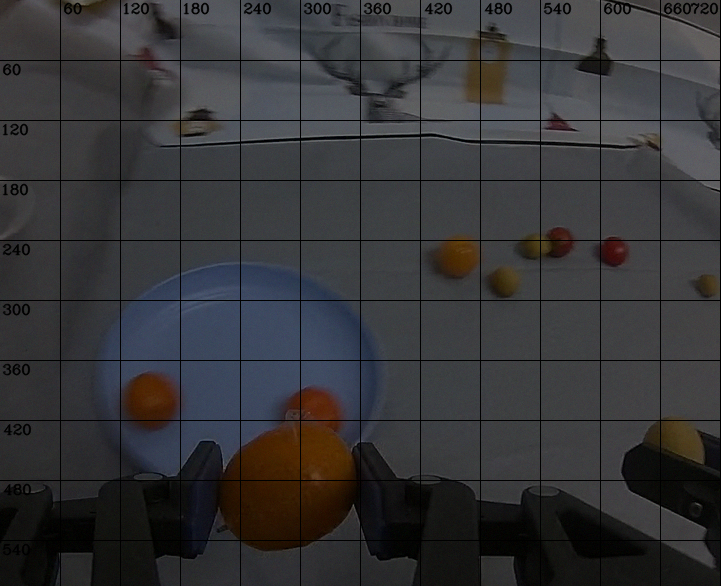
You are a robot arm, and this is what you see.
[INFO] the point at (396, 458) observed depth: 358 mm.
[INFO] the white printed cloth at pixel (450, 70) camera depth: 688 mm.
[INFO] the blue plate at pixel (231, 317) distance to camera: 406 mm.
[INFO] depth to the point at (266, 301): 421 mm.
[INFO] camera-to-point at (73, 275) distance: 355 mm.
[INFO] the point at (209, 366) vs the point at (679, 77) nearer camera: The point at (209, 366).
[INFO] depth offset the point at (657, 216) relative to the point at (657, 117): -132 mm.
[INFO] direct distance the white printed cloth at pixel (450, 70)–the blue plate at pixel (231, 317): 482 mm.
